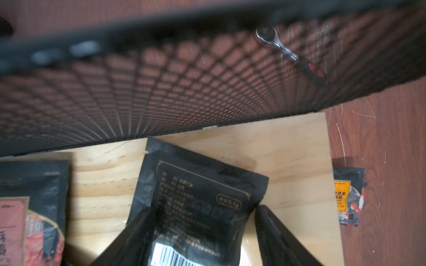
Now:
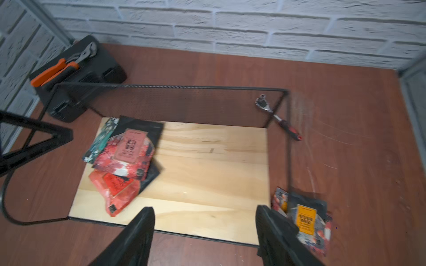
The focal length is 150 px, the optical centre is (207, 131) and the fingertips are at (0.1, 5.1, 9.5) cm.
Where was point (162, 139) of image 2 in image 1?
[78, 195]
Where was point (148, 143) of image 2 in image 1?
[41, 227]
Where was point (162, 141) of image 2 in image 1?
[81, 200]
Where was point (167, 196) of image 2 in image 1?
out of view
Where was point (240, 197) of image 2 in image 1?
out of view
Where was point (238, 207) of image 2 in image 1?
out of view
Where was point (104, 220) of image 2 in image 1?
out of view
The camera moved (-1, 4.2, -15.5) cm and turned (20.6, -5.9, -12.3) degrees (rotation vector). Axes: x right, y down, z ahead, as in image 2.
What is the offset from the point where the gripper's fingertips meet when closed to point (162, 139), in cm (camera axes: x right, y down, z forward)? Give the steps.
In image 1: (78, 195)
Lens distortion: small
Corrected for the turn = (78, 195) rotated by (-20.6, 5.9, 12.3) degrees = (63, 228)
Disparity in x = 63 - 162 = -99 px
Pixels from centre = 63 - 207 = -144 px
Depth = (focal length * move right - pixels from centre * move ahead) / disparity = (150 * (-1) - (-144) * (-15.5)) / (-99) = (-150 - 2232) / (-99) = -2382 / (-99) = 24.1 cm
Right of the camera ≈ -7.3 cm
Down from the camera ≈ 1.1 cm
From the fingertips = (right, down, depth) - fingertips = (-7.3, 1.1, 24.1) - (0.1, 5.1, 9.5) = (-7.4, -4.0, 14.6) cm
Between the fingers? no
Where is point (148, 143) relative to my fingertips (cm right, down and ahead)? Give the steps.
In image 1: (41, 227)
Lens distortion: small
Corrected for the turn = (41, 227) rotated by (-20.6, 5.9, 12.3) degrees = (7, 258)
Disparity in x = 7 - 148 = -141 px
Pixels from centre = 7 - 207 = -200 px
Depth = (focal length * move right - pixels from centre * move ahead) / disparity = (150 * (-1) - (-200) * (-15.5)) / (-141) = (-150 - 3100) / (-141) = -3250 / (-141) = 23.0 cm
Right of the camera = (x - centre x) * depth / focal length = (148 - 207) * 23.0 / 150 = -9.0 cm
Down from the camera = (y - centre y) * depth / focal length = (143 - 131) * 23.0 / 150 = 1.8 cm
From the fingertips = (right, down, depth) - fingertips = (-9.0, 1.8, 23.0) - (0.1, 5.1, 9.5) = (-9.1, -3.3, 13.5) cm
Between the fingers? no
